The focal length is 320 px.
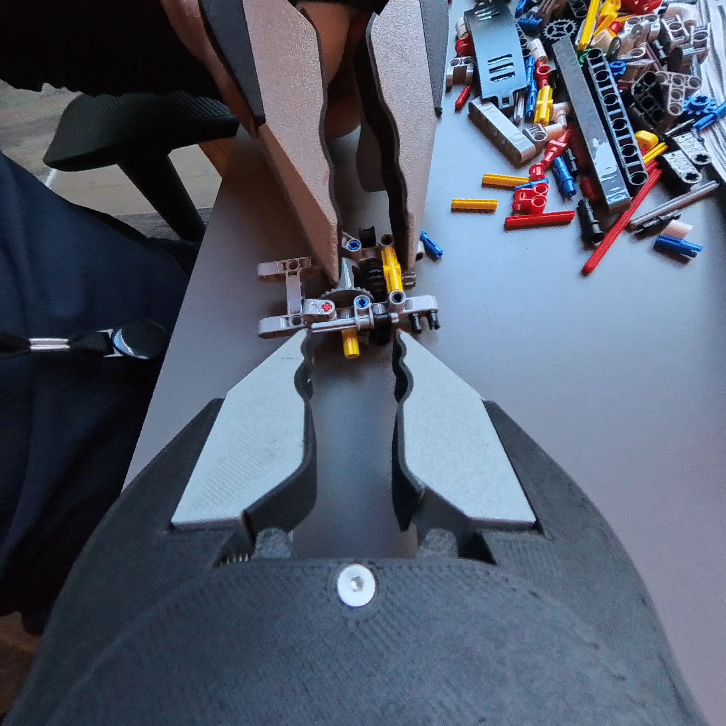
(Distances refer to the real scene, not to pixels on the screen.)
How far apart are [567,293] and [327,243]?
11.3cm

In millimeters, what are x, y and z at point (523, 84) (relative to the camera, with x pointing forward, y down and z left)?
(183, -155, -89)

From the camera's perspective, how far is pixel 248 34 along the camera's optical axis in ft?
0.370

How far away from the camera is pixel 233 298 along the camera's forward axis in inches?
7.62

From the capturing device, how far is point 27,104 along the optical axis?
1.764 m

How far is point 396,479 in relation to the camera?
78 millimetres

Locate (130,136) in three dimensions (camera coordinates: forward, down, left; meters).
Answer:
(0.289, -0.206, 0.213)

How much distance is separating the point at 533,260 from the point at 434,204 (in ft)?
0.207

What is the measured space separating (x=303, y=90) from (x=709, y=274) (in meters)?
0.185

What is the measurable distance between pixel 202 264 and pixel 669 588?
27.2 cm

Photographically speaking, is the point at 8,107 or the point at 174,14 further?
the point at 8,107

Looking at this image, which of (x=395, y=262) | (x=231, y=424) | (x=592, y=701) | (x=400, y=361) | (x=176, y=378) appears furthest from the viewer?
(x=176, y=378)

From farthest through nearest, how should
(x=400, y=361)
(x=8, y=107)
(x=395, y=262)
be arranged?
1. (x=8, y=107)
2. (x=395, y=262)
3. (x=400, y=361)

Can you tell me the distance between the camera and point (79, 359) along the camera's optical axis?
0.620ft

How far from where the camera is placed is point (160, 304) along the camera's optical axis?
0.246 m

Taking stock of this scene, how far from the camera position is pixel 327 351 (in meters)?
0.169

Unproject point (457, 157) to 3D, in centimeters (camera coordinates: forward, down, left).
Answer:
(19.1, -12.0, -5.5)

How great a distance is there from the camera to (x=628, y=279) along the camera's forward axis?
150 millimetres

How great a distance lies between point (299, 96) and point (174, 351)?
147 mm

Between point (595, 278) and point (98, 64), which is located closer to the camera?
point (595, 278)

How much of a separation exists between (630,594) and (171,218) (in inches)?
20.33

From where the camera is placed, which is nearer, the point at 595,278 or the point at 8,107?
the point at 595,278

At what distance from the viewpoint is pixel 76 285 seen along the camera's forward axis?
197 millimetres
